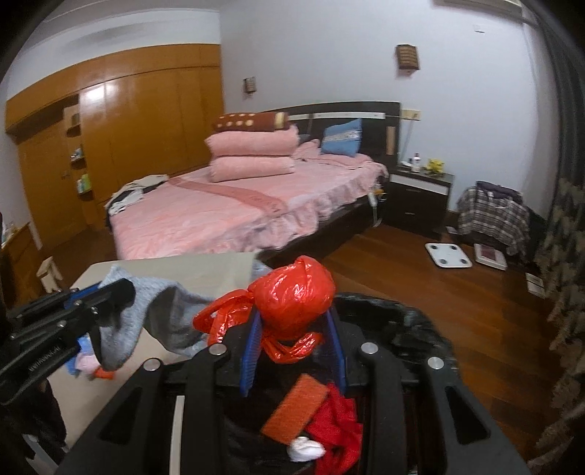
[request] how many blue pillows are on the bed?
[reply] there's one blue pillow.
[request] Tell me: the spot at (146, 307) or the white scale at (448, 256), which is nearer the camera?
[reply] the spot at (146, 307)
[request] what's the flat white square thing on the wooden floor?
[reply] a bathroom scale
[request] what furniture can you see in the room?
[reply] a bed, a nightstand, a wooden wardrobe and a chair or stool draped with checked cloth
